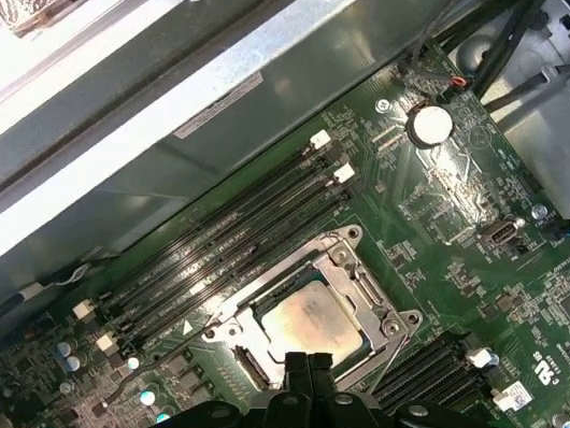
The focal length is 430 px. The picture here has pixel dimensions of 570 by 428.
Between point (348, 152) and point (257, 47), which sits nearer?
point (257, 47)

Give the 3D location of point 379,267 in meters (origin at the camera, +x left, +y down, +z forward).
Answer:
(-0.050, 0.028, 0.228)

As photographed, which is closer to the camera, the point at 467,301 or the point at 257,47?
the point at 257,47

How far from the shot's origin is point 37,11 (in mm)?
244

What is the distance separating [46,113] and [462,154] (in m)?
0.204

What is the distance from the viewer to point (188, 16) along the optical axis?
0.257 feet

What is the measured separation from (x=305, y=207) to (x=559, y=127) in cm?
15.2

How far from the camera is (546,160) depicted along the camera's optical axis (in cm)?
24.0

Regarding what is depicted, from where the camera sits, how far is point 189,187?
19.4 cm

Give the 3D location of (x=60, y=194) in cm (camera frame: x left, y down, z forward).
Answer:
(4.3, -0.4, 8.1)

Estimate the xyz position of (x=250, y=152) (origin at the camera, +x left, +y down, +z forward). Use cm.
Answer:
(1.8, -3.1, 21.5)

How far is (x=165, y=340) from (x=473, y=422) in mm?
170

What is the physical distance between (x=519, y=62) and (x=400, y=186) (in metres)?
0.105

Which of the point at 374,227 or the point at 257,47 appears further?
the point at 374,227

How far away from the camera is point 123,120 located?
8.0 cm

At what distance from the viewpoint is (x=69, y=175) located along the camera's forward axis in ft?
0.264

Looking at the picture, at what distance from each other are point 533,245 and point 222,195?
6.63 inches

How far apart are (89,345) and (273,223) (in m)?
0.121

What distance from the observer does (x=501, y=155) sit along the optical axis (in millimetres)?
227

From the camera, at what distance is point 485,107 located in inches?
9.45

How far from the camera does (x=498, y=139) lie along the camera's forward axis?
227mm
